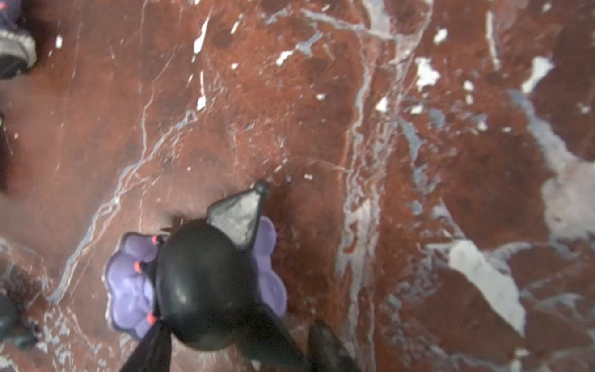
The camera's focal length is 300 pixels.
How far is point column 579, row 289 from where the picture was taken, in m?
It's about 0.104 metres away.
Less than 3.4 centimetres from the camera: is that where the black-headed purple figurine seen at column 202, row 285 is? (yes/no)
No.
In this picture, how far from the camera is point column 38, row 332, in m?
0.125 metres.
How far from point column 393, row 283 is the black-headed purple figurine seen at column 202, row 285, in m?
Just about 0.061 metres.
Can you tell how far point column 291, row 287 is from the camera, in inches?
Close to 4.4 inches.
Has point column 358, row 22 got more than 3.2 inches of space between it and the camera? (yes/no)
Yes.
